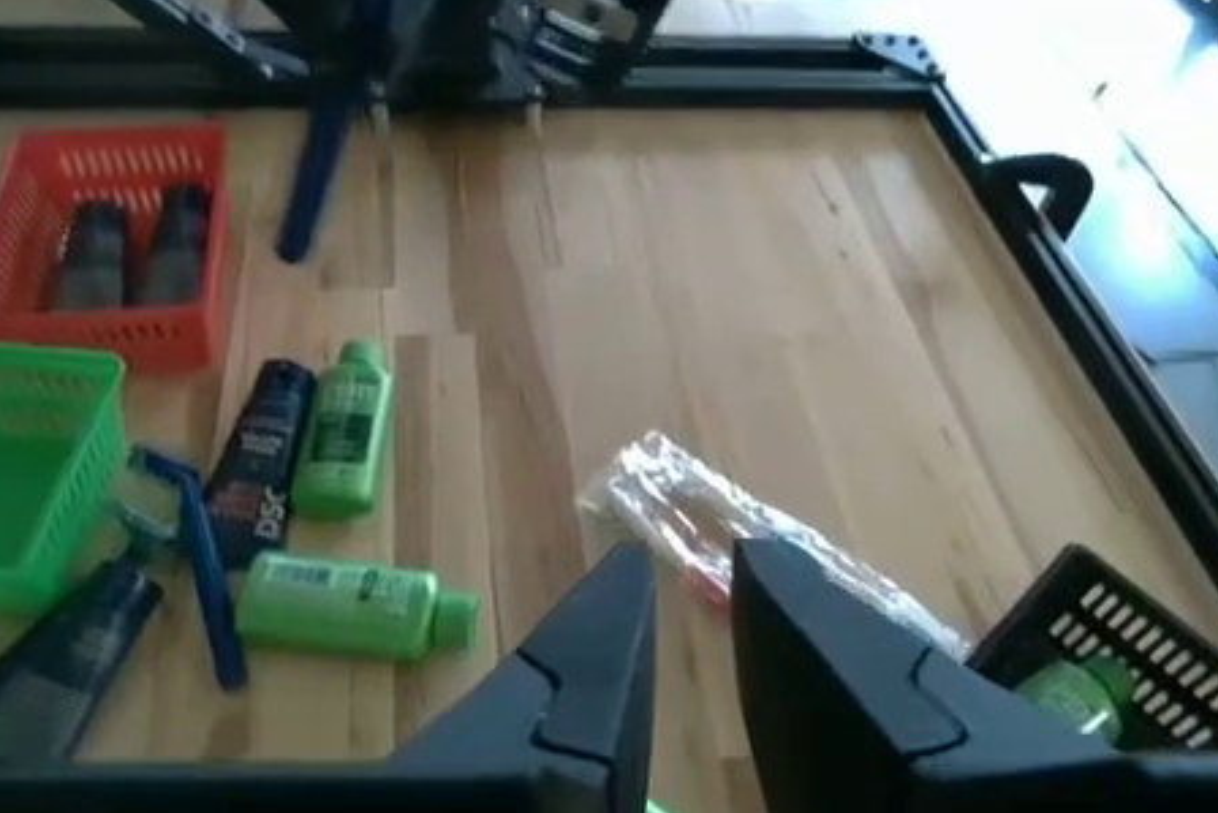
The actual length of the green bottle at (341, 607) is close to 3.8 inches.
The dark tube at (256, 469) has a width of 1.3 inches.
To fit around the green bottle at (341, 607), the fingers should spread 1.4 inches.
